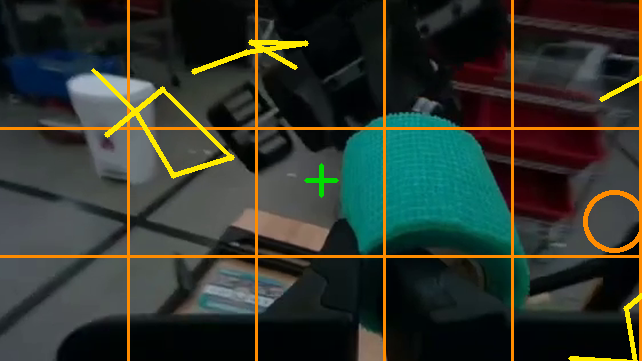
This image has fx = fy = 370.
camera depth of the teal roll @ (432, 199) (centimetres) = 8.9
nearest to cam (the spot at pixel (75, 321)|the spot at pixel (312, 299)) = spot at pixel (312, 299)
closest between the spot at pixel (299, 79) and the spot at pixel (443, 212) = spot at pixel (443, 212)
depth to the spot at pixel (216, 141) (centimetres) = 305.7
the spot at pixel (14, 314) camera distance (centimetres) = 152.7
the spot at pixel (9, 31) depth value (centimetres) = 288.1
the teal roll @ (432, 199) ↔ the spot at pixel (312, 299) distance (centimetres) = 4.2
